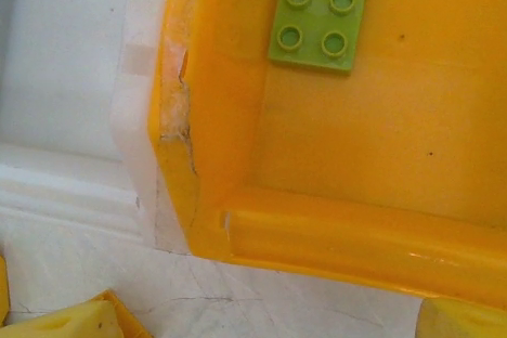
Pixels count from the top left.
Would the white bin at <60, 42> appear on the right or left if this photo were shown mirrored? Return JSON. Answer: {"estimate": "right"}
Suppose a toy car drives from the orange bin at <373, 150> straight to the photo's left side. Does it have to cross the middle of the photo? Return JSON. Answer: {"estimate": "yes"}
